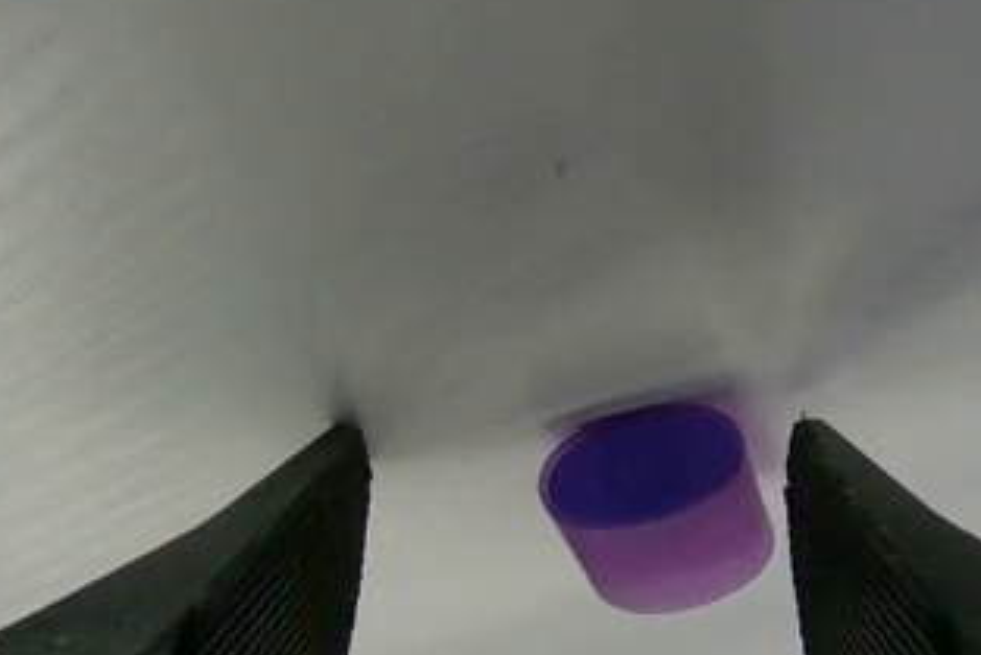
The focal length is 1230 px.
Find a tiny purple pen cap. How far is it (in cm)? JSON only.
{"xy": [656, 499], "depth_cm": 14.5}
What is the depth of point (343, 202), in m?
0.11
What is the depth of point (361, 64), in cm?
9.6
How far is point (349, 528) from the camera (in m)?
0.14
